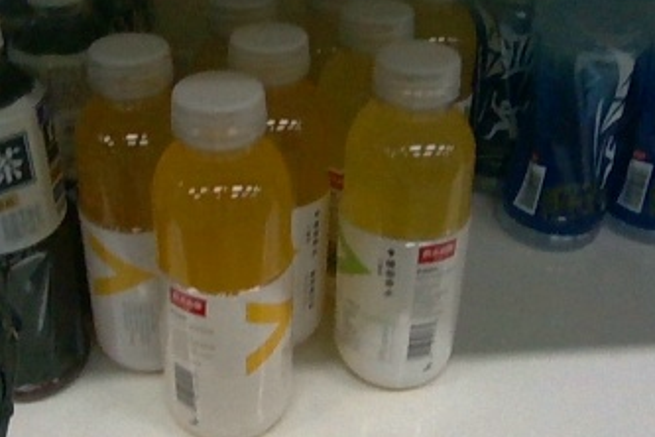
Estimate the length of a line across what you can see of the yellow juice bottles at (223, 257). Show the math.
Real size ≈ 6.1 cm
Edges: (158, 257), (294, 257)
Size in the image = 294 − 158 = 136 px
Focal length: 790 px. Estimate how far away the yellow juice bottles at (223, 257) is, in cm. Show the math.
Distance from the camera = focal length × real size ÷ size in the image = 790 × 6.1 ÷ 136 = 35.4 cm
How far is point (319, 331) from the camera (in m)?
0.460
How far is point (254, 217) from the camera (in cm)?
33.8
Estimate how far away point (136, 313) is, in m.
0.406
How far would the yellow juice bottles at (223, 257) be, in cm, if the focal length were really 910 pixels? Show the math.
Distance from the camera = focal length × real size ÷ size in the image = 910 × 6.1 ÷ 136 = 40.8 cm
